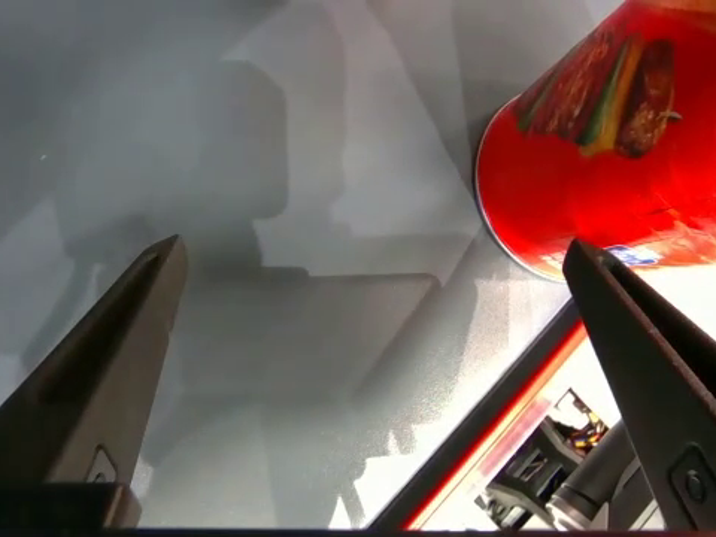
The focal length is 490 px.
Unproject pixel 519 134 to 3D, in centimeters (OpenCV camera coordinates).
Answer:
(4.7, -3.9, 14.4)

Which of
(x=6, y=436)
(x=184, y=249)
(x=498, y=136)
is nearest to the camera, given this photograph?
(x=6, y=436)

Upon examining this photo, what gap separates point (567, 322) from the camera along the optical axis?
0.16 meters

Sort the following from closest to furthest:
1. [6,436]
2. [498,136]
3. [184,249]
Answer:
[6,436], [184,249], [498,136]

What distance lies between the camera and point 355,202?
15.9 centimetres

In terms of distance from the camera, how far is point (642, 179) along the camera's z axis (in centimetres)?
10.5

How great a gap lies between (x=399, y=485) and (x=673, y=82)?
125 millimetres

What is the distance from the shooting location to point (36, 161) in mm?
148

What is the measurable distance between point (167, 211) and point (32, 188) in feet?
0.14

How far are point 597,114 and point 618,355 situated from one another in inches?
2.12

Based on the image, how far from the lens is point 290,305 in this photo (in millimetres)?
152

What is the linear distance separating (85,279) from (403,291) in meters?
0.10

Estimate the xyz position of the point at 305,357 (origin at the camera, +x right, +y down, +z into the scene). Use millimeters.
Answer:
(-17, 28, 151)

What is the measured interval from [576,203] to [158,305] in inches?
4.12

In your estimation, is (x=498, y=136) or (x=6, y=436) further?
(x=498, y=136)

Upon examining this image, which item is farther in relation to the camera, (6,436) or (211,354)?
(211,354)

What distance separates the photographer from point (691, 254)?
11.4 cm

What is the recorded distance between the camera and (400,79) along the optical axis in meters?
0.17

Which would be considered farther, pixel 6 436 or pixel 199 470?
pixel 199 470

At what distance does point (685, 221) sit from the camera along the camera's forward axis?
10.3 centimetres

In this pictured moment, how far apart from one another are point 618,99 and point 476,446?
105mm

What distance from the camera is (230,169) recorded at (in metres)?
0.15

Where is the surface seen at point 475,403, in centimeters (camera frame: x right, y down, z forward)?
(3.7, 4.3, 15.6)
